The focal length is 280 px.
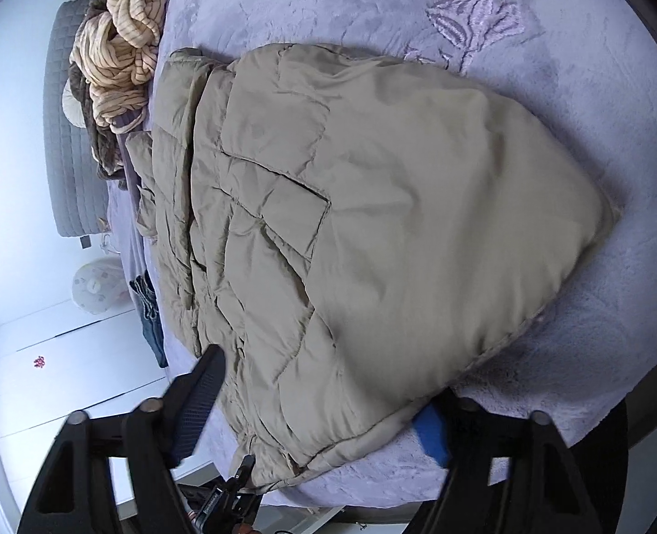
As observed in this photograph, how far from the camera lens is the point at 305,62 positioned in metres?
0.128

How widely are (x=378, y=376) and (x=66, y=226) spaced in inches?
85.33

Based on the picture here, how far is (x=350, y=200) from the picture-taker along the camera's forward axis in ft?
0.401

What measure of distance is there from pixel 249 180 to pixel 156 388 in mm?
2197

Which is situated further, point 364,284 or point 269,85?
point 269,85

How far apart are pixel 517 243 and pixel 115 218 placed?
159.5 centimetres

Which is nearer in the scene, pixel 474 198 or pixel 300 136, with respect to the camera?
pixel 474 198

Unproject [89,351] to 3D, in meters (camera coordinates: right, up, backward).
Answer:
(-1.932, -0.669, -1.612)

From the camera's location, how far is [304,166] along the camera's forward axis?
0.148 metres

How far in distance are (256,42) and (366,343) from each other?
0.267 metres

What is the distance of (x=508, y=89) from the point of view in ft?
0.283

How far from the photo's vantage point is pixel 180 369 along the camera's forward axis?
806 millimetres

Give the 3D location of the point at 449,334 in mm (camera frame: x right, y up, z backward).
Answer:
(40, -22, -85)

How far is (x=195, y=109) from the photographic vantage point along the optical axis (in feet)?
0.781

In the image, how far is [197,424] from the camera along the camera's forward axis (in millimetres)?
79

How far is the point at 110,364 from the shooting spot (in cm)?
165.2

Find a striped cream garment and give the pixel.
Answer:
[124,42]

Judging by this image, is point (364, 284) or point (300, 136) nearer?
point (364, 284)
